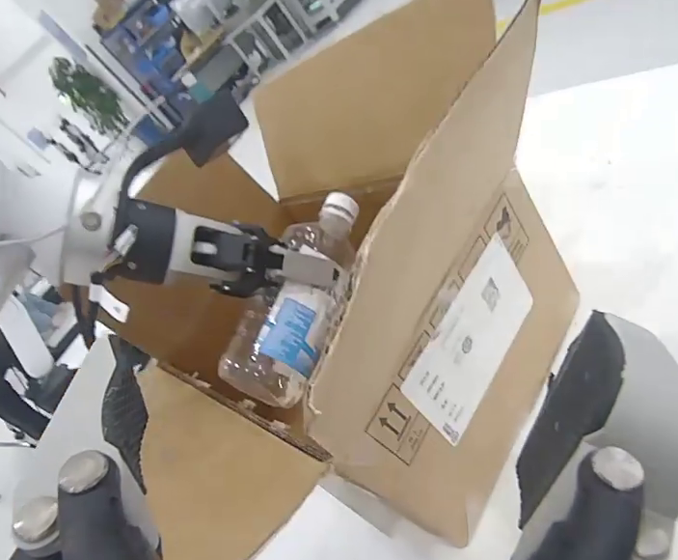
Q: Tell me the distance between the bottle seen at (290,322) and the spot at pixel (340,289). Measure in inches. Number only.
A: 1.9
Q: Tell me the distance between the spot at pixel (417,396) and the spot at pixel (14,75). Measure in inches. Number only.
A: 261.7
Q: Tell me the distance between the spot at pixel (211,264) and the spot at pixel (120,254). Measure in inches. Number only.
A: 2.2
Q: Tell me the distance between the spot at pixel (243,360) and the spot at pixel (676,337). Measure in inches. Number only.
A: 12.6
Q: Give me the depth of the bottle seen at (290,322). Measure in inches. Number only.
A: 13.6
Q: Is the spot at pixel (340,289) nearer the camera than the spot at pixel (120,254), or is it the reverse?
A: spot at pixel (120,254)
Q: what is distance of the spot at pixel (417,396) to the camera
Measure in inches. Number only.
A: 10.2
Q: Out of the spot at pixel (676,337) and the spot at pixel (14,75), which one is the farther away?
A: spot at pixel (14,75)
